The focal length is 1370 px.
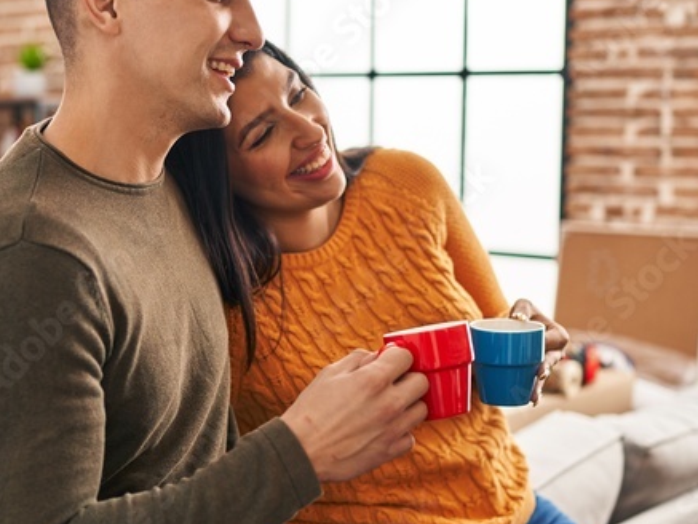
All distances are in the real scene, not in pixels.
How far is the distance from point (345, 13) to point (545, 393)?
1.89 m

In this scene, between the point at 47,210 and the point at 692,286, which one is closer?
the point at 47,210

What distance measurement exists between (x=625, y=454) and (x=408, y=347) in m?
1.43

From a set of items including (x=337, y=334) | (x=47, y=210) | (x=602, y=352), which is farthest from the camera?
(x=602, y=352)

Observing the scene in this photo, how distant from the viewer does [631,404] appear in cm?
332

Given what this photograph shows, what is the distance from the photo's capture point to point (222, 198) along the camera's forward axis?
60.2 inches

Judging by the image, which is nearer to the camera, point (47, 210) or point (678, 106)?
point (47, 210)

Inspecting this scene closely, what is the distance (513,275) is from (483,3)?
33.2 inches

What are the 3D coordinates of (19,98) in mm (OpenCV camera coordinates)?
(-1191, -595, 4884)

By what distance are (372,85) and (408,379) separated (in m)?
3.33

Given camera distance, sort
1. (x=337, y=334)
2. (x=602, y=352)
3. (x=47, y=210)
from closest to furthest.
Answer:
(x=47, y=210)
(x=337, y=334)
(x=602, y=352)

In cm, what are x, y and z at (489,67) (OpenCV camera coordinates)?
(43, -60, 428)

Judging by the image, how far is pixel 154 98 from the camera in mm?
1315

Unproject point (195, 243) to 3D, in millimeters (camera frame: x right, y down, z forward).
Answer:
(-163, -20, 1446)

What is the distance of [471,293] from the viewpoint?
184 cm

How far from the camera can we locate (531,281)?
4282mm

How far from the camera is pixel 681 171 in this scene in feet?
12.6

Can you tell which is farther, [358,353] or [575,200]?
[575,200]

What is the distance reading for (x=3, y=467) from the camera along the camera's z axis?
1.10m

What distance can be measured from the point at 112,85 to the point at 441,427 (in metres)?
0.63

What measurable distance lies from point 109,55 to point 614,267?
2716 mm

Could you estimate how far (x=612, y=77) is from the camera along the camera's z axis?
391cm

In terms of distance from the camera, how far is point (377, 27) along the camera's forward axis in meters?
4.51
